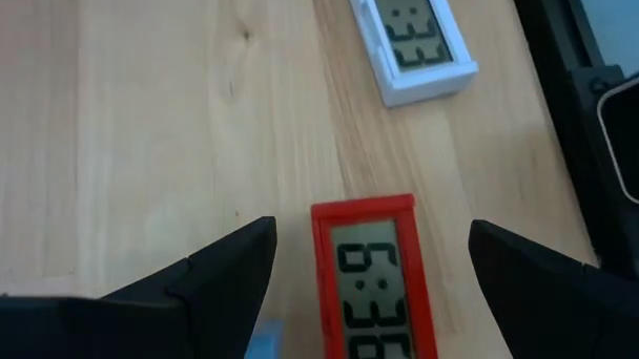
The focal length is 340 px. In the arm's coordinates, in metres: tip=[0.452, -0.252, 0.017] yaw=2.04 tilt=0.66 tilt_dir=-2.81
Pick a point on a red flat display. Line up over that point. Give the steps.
Red flat display: at (370, 280)
Spot straight below the gripper: (368, 234)
Offset right in the picture ≈ 0.000 m
Offset up in the picture ≈ -0.015 m
Picture right, in the arm's axes = (cos(yaw), sin(yaw)) = (cos(2.04), sin(2.04)) = (-0.452, 0.892)
Picture up, in the arm's axes = (-sin(yaw), cos(yaw)) = (-0.892, -0.452)
Move = offset right × picture right + offset up × picture up = 0.000 × (-0.452, 0.892) + (-0.015) × (-0.892, -0.452) = (0.013, 0.007) m
Target = tip + move = (0.452, -0.252) + (0.013, 0.007) = (0.465, -0.245) m
Distance to move = √(0.013² + 0.007²) = 0.015 m
Already lined up (within 0.02 m)? 0.015 < 0.02, so yes
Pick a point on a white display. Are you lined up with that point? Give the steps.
White display: at (414, 34)
Spot straight below the gripper: (368, 234)
Offset right in the picture ≈ 0.020 m
Offset up in the picture ≈ 0.079 m
Picture right, in the arm's axes = (cos(yaw), sin(yaw)) = (cos(2.04), sin(2.04)) = (-0.452, 0.892)
Picture up, in the arm's axes = (-sin(yaw), cos(yaw)) = (-0.892, -0.452)
Move = offset right × picture right + offset up × picture up = 0.020 × (-0.452, 0.892) + 0.079 × (-0.892, -0.452) = (-0.080, -0.018) m
Target = tip + move = (0.452, -0.252) + (-0.080, -0.018) = (0.372, -0.270) m
Distance to move = √((-0.080)² + (-0.018)²) = 0.082 m
Lined up (within 0.02 m)? 0.082 ≥ 0.02, so no
